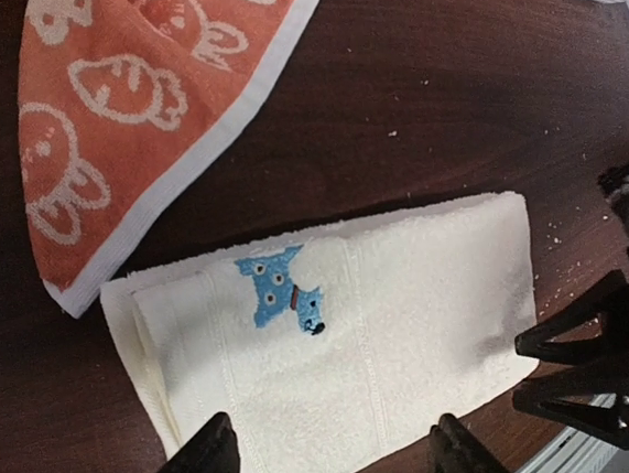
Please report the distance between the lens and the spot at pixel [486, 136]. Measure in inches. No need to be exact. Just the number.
9
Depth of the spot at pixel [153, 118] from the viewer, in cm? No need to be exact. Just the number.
16
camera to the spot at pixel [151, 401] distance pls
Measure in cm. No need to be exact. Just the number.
15
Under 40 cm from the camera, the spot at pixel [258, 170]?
yes
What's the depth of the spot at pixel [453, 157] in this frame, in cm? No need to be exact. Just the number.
22
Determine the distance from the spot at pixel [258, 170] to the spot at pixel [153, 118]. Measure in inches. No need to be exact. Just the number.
2
